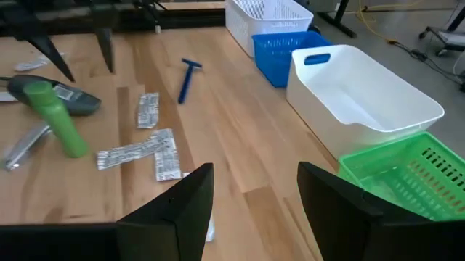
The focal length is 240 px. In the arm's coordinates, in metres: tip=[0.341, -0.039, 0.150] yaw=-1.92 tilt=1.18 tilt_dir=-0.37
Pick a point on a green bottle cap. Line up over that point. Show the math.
Green bottle cap: at (39, 91)
Where the gripper would land: below the image
Gap right in the image ~ -0.205 m
Gap up in the image ~ 0.127 m
Image right, in the arm's axes = (cos(yaw), sin(yaw)) = (cos(-1.92), sin(-1.92)) = (-0.342, -0.940)
Image up, in the arm's axes = (-sin(yaw), cos(yaw)) = (0.940, -0.342)
Move = gap right * image right + gap up * image up = -0.205 * (-0.342, -0.940) + 0.127 * (0.940, -0.342) = (0.189, 0.149) m
Target = tip + move = (0.341, -0.039) + (0.189, 0.149) = (0.530, 0.110) m
Length of the move = sqrt(0.189**2 + 0.149**2) = 0.241 m
Lined up before the move (within 0.02 m)? 0.241 >= 0.02, so no
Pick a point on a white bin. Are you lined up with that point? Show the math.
White bin: at (360, 107)
Where the gripper would land: below the image
Gap right in the image ~ 0.222 m
Gap up in the image ~ 0.272 m
Image right, in the arm's axes = (cos(yaw), sin(yaw)) = (cos(-1.92), sin(-1.92)) = (-0.342, -0.940)
Image up, in the arm's axes = (-sin(yaw), cos(yaw)) = (0.940, -0.342)
Move = gap right * image right + gap up * image up = 0.222 * (-0.342, -0.940) + 0.272 * (0.940, -0.342) = (0.180, -0.302) m
Target = tip + move = (0.341, -0.039) + (0.180, -0.302) = (0.521, -0.341) m
Length of the move = sqrt(0.180**2 + (-0.302)**2) = 0.352 m
Lined up (within 0.02 m)? 0.352 >= 0.02, so no
